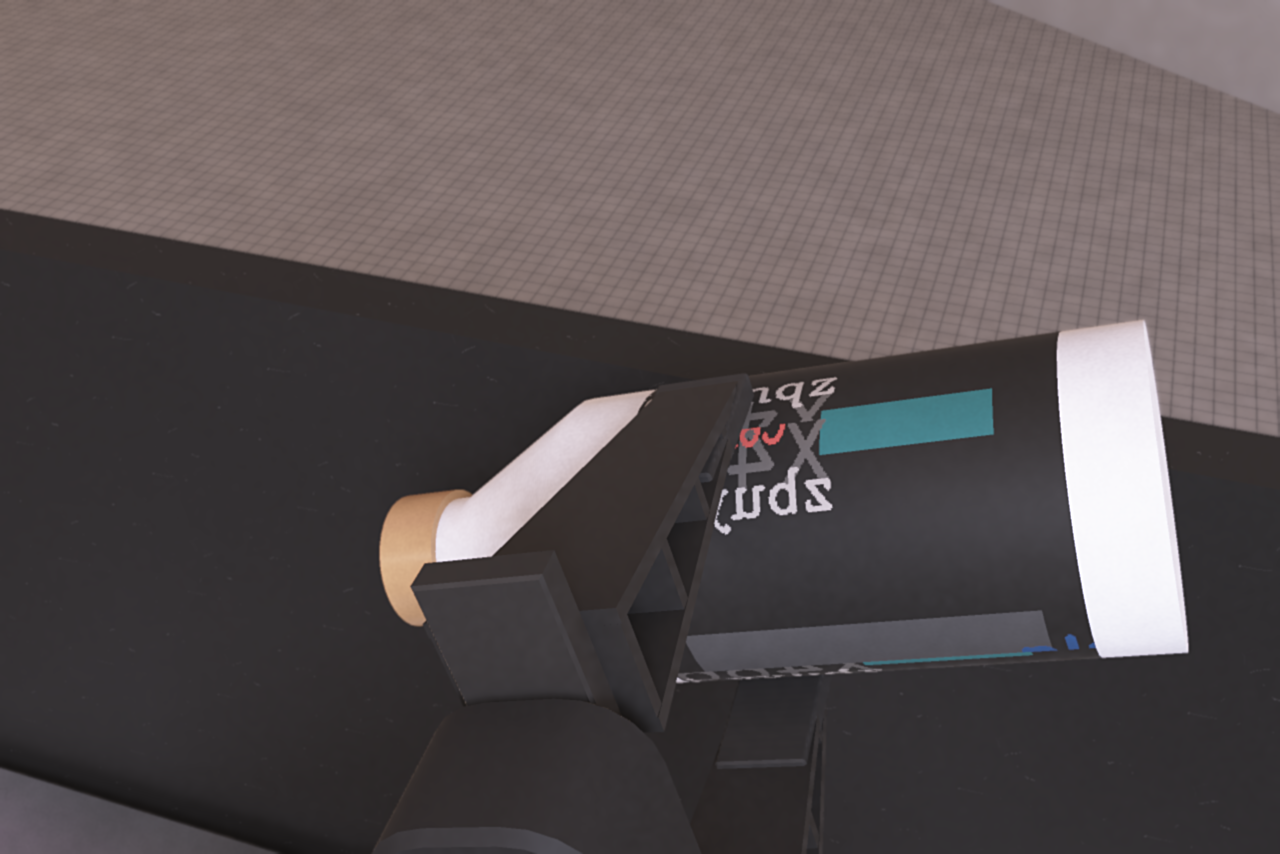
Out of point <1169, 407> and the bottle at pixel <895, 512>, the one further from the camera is point <1169, 407>.
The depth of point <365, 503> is 1.3 feet.
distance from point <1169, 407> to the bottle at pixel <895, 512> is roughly 6.6 feet
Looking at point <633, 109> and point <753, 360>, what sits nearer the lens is point <753, 360>.
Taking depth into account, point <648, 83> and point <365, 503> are 9.0 feet apart.
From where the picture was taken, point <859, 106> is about 9.7 feet away.
